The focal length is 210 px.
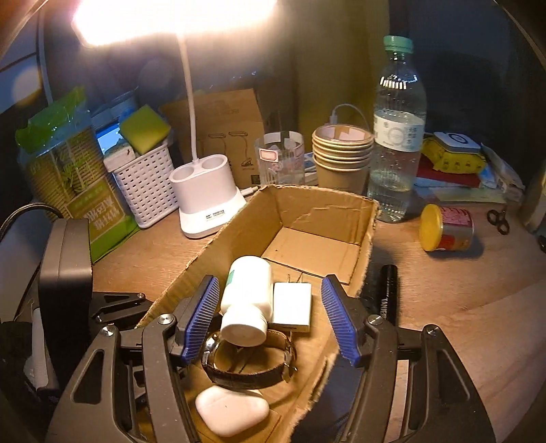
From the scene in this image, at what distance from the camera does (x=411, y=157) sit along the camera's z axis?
7.38 inches

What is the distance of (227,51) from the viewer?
0.270 m

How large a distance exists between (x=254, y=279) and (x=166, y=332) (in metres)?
0.104

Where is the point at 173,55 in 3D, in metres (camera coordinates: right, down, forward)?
(-0.193, -0.330, 0.283)

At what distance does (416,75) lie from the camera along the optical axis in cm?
13.7

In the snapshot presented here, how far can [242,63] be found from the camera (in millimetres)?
287

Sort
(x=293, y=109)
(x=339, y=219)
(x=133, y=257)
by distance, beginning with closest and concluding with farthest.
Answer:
(x=339, y=219)
(x=133, y=257)
(x=293, y=109)

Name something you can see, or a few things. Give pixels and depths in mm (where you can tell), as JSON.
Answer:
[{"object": "leather-strapped wristwatch", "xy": [249, 368], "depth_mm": 147}, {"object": "white lattice basket", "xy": [146, 191], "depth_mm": 280}, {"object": "cluttered wooden desk", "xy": [460, 307]}, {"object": "yellow-lidded can", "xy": [447, 228], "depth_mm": 170}, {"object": "rounded earbud case", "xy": [232, 412]}, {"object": "black flashlight", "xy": [387, 293], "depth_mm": 168}]

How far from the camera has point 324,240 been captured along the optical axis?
0.242m

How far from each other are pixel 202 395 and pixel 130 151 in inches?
11.59

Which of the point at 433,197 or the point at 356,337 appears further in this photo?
the point at 433,197

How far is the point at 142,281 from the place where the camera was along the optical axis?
23.1 centimetres

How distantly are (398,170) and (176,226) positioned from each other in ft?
1.041

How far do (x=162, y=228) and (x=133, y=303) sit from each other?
0.563 feet

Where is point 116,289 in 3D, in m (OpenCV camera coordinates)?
(-0.212, 0.094, 0.222)

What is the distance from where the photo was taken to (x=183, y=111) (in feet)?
0.847

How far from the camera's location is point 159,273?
0.789 feet

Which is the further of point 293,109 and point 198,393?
point 293,109
